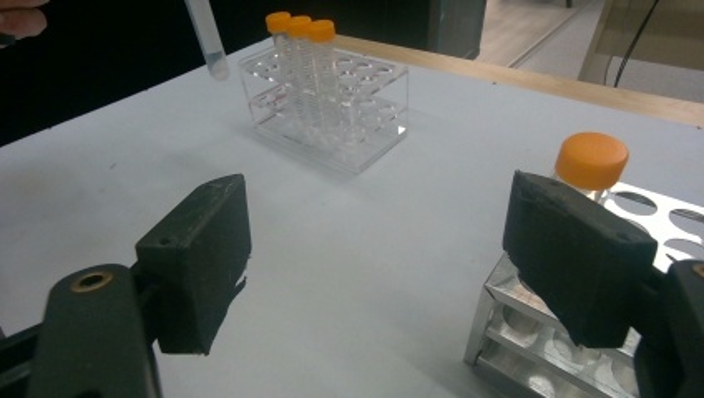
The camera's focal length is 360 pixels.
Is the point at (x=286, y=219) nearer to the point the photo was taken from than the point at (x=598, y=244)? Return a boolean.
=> False
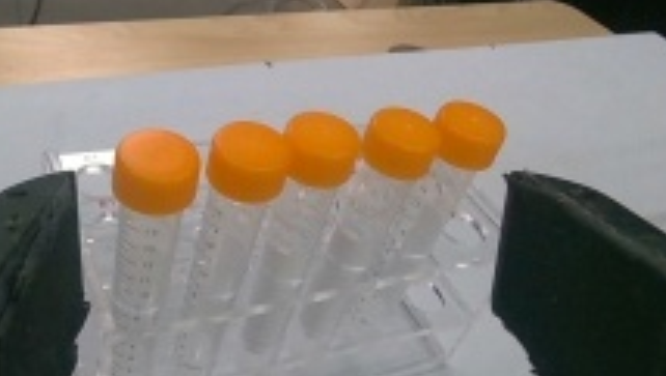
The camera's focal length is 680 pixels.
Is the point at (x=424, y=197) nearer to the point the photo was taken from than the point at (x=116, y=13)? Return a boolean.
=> True
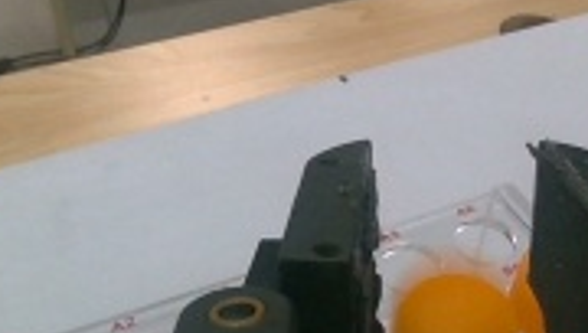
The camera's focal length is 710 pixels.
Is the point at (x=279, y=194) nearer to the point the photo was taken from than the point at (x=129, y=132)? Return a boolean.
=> True
